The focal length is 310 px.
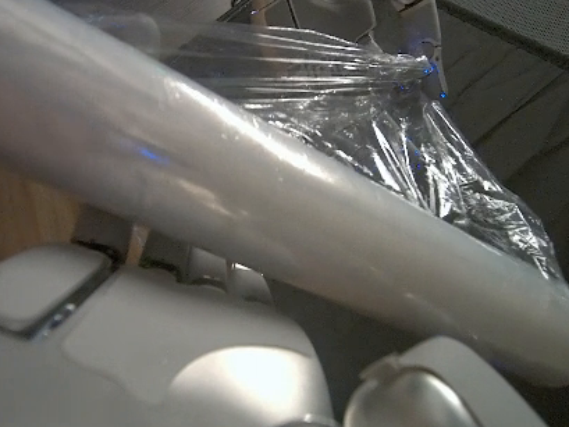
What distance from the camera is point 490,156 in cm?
58.9

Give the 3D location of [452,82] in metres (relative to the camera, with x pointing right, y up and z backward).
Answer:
(0.321, 0.235, -0.659)

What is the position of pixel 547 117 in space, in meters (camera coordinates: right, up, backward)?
(0.439, 0.150, -0.596)

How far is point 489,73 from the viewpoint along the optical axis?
65.2 centimetres

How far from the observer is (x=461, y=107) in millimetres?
635

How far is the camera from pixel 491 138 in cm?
60.0

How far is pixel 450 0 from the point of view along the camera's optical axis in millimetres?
731

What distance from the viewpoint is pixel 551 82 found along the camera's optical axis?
2.032 ft

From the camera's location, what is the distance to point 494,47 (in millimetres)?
670

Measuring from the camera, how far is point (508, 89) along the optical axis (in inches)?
24.83
